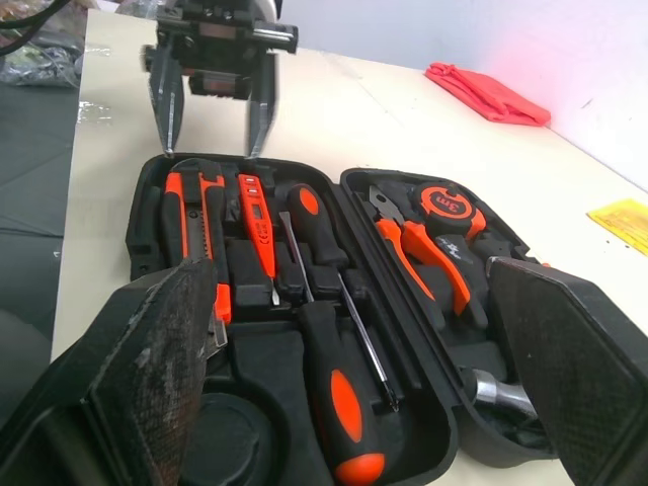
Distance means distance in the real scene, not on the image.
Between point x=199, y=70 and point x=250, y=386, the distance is 178 millimeters.
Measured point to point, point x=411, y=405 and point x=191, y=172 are 202 millimeters apart.
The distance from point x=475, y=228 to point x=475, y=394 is 161 millimeters.
